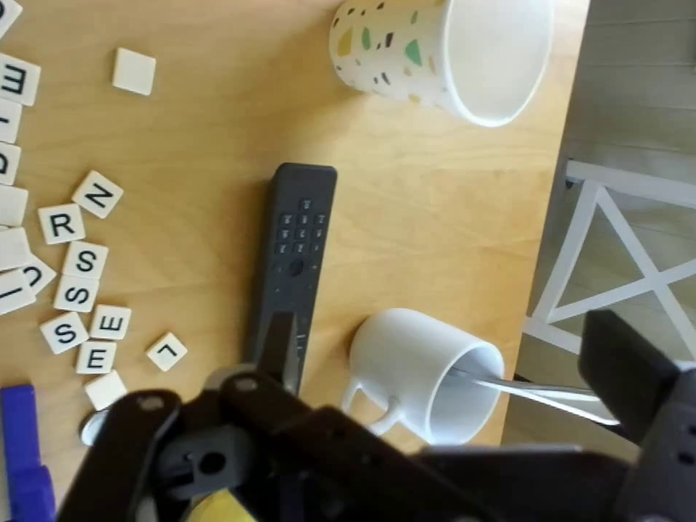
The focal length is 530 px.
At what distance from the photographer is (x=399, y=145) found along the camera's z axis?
15.87 inches

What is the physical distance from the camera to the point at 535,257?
0.57m

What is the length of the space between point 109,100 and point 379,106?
0.18 m

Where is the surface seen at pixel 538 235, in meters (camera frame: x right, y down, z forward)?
(0.200, -0.026, 0.561)

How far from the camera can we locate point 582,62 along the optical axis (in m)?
1.20

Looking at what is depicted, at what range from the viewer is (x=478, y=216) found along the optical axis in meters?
0.49

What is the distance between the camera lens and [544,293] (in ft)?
3.70

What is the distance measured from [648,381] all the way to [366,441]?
78 millimetres

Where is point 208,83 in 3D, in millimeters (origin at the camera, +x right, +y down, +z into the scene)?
(-79, -100, 300)

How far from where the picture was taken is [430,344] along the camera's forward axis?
14.94 inches

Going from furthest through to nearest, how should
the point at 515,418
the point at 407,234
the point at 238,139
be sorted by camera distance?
the point at 515,418, the point at 407,234, the point at 238,139

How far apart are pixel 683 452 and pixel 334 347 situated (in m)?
0.34

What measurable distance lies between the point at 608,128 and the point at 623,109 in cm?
4.7

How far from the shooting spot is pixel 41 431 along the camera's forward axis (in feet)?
0.98

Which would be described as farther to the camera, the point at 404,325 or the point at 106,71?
the point at 404,325

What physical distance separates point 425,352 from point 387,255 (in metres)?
0.09

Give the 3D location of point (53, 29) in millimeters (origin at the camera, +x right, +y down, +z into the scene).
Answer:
(-138, -108, 248)

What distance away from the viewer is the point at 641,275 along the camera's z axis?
1035mm

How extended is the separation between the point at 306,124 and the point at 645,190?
0.93 meters

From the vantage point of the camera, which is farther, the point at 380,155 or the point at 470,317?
the point at 470,317

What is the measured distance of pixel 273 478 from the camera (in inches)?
4.03

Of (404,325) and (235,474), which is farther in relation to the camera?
(404,325)

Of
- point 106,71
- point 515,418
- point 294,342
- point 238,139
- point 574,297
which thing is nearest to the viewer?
point 294,342
